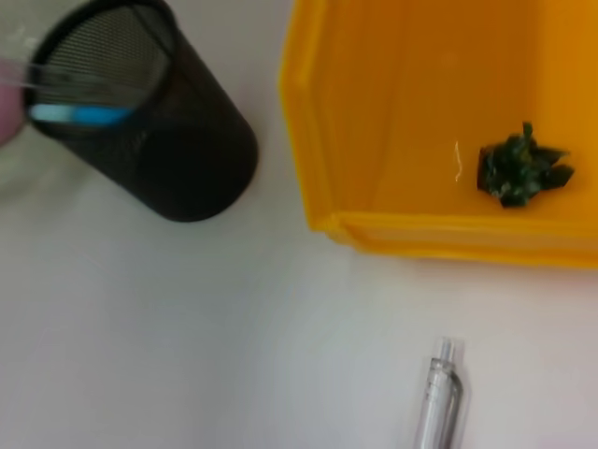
1. From the viewpoint of this shot, is pixel 234,48 under 22 cm away?
No
2. Please compute the straight-line distance between pixel 483,404 and pixel 234,48. [cm]
Around 26.6 cm
3. Tell me the distance from the camera to pixel 147,423. [cm]
Around 29.9 cm
4. which one is more distant pixel 484,157 or pixel 115,299
Pixel 115,299
